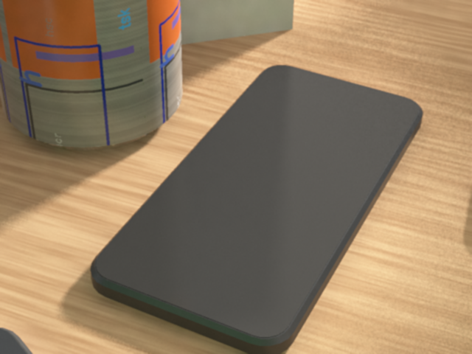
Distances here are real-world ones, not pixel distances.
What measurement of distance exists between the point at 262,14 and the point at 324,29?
33mm

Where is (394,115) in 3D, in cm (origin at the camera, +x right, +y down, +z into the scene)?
(6.5, -2.5, 37.1)

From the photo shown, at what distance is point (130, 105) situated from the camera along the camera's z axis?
1.145ft

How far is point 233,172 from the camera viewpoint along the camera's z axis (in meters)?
0.340

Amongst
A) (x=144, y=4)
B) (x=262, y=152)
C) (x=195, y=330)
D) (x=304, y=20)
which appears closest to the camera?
(x=195, y=330)

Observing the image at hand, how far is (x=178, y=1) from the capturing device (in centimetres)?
35.1

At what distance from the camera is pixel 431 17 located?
17.79 inches

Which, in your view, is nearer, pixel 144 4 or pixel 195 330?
pixel 195 330

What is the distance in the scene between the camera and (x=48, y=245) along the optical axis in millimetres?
320

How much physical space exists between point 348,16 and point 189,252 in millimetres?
192

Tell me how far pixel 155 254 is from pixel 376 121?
0.375ft

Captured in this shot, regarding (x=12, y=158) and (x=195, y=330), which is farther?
(x=12, y=158)

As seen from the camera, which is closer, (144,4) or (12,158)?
(144,4)

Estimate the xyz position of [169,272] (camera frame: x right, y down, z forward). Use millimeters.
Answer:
(-22, 31, 299)

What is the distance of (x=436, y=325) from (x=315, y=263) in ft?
0.144

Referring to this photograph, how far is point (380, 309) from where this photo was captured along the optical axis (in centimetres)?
29.9

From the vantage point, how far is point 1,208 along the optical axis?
33.5cm

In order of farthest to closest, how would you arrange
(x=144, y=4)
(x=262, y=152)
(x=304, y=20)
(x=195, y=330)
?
(x=304, y=20)
(x=262, y=152)
(x=144, y=4)
(x=195, y=330)

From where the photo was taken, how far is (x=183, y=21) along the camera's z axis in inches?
16.56

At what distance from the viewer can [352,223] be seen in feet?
1.048

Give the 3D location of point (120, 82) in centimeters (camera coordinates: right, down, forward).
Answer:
(-4.3, -3.5, 34.1)

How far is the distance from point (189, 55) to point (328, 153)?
0.333 feet

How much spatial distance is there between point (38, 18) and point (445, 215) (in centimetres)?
16.3
